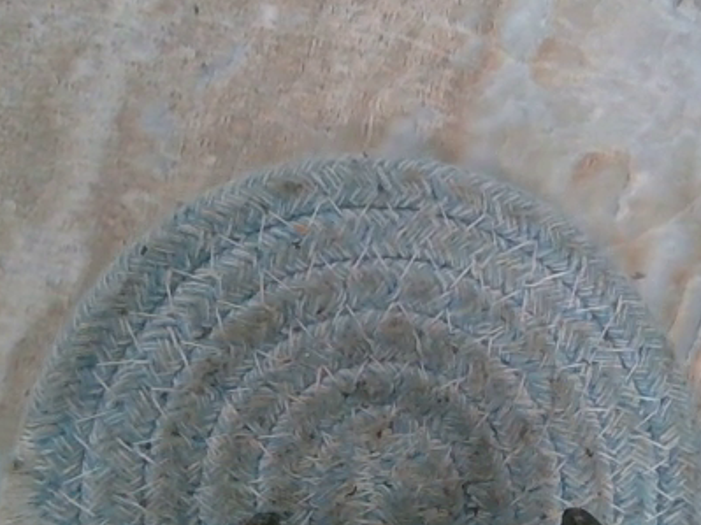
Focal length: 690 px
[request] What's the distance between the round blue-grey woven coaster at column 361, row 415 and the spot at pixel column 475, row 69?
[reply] 6.1 cm
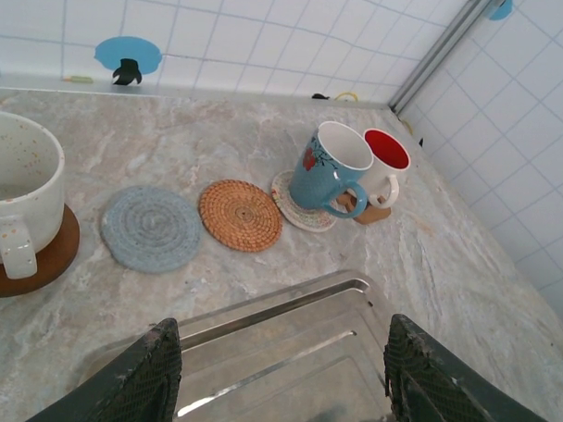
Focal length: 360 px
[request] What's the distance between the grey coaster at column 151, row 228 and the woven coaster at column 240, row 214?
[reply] 11.0 cm
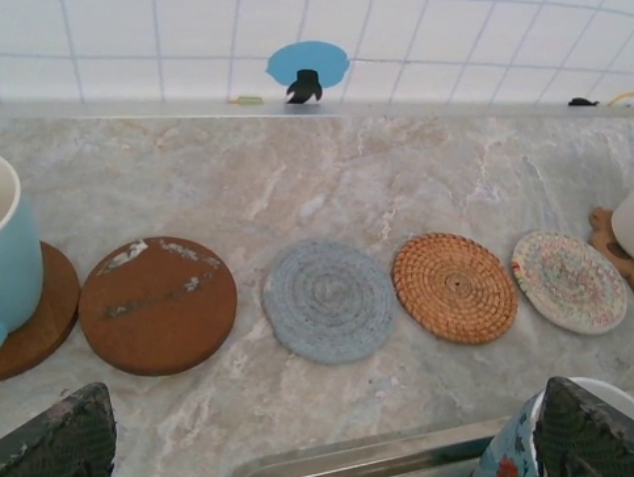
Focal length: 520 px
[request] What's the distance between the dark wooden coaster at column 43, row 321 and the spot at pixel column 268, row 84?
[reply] 33.7 cm
